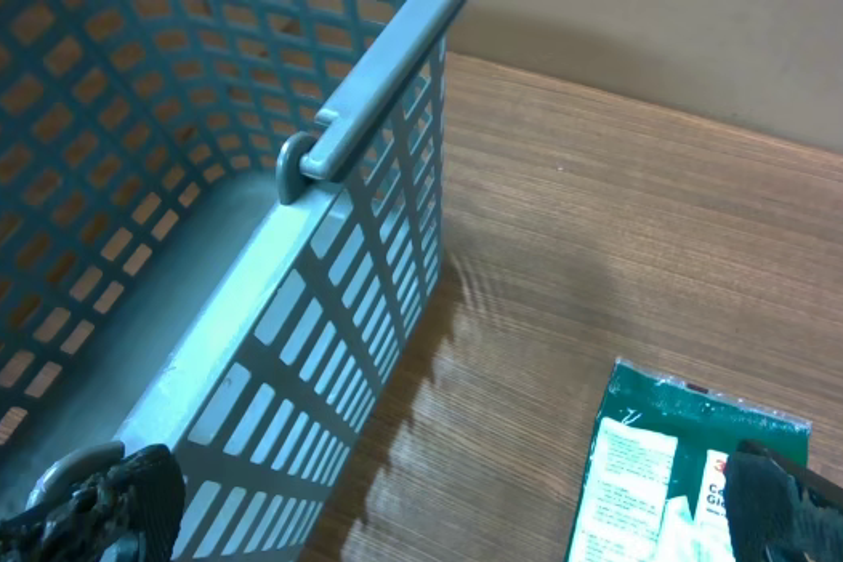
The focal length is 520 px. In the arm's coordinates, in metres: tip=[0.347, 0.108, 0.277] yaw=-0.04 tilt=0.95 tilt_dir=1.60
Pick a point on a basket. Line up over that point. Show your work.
Basket: pixel (191, 154)
Where the gripper would land: (494, 542)
Offset right in the image ≈ -0.246 m
Offset up in the image ≈ 0.290 m
Image right, in the arm's axes = (cos(yaw), sin(yaw)) = (cos(-0.04), sin(-0.04)) = (0.999, -0.040)
Image up, in the arm's axes = (-sin(yaw), cos(yaw)) = (0.040, 0.999)
Move = offset right × image right + offset up × image up = -0.246 × (0.999, -0.040) + 0.290 × (0.040, 0.999) = (-0.234, 0.300) m
Target = tip + move = (0.347, 0.108) + (-0.234, 0.300) = (0.113, 0.408) m
Length of the move = √((-0.234)² + 0.300²) = 0.380 m
Lined up before the move (within 0.02 m)? 0.380 ≥ 0.02, so no
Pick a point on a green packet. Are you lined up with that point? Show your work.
Green packet: pixel (672, 426)
Where the gripper would land: (494, 542)
Offset right in the image ≈ 0.125 m
Offset up in the image ≈ 0.072 m
Image right, in the arm's axes = (cos(yaw), sin(yaw)) = (cos(-0.04), sin(-0.04)) = (0.999, -0.040)
Image up, in the arm's axes = (-sin(yaw), cos(yaw)) = (0.040, 0.999)
Move = offset right × image right + offset up × image up = 0.125 × (0.999, -0.040) + 0.072 × (0.040, 0.999) = (0.128, 0.067) m
Target = tip + move = (0.347, 0.108) + (0.128, 0.067) = (0.475, 0.175) m
Length of the move = √(0.128² + 0.067²) = 0.144 m
Lined up (within 0.02 m)? 0.144 ≥ 0.02, so no
